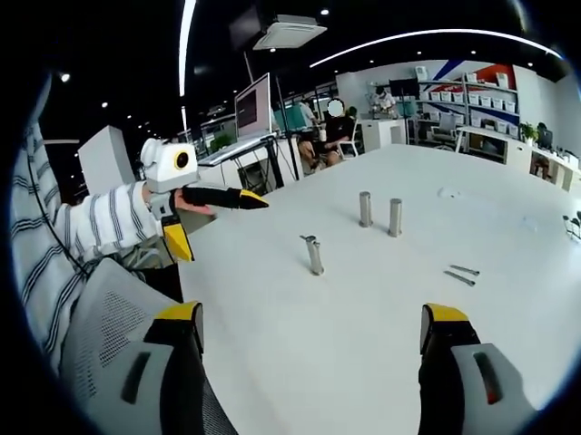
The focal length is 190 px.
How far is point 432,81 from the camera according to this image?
2.981 meters

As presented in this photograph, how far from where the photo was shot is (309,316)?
0.707 ft

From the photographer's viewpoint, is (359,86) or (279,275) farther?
(359,86)

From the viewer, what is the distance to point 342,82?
4739 mm

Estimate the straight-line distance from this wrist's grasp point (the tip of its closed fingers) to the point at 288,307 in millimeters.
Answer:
121

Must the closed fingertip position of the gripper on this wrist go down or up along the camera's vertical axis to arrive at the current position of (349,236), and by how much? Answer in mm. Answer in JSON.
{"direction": "up", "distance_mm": 38}

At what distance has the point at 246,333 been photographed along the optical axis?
0.206 meters

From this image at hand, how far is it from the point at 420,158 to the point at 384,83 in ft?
16.988

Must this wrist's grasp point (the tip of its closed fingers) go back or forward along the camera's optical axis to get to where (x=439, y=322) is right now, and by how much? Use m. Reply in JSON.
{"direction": "back", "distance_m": 0.058}

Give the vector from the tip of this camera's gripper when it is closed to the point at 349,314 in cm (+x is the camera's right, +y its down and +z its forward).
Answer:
(5.1, 4.7, 8.0)

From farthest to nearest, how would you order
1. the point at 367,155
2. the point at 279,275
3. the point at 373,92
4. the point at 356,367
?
the point at 373,92 → the point at 367,155 → the point at 279,275 → the point at 356,367

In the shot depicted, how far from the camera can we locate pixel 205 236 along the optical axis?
458 millimetres

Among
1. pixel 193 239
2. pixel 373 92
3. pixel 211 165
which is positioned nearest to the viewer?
pixel 193 239

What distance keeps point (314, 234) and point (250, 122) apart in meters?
0.616

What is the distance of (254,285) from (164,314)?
21.0cm

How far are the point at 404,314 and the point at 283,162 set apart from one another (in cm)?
198.4

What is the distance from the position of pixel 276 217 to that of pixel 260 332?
0.289m

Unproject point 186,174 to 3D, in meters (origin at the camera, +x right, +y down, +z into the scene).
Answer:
(-0.166, -0.069, 0.235)

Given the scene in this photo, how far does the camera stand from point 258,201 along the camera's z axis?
0.927 feet

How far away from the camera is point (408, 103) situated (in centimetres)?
304.3

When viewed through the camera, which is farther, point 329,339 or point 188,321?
point 329,339

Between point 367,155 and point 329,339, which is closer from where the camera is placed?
point 329,339

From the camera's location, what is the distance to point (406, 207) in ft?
1.243

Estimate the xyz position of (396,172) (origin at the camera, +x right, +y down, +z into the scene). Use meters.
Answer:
(0.302, -0.162, 0.562)

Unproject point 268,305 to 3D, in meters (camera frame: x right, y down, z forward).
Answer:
(-0.046, 0.112, 0.241)

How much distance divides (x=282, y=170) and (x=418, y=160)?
1551 mm

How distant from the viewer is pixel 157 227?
16.7cm
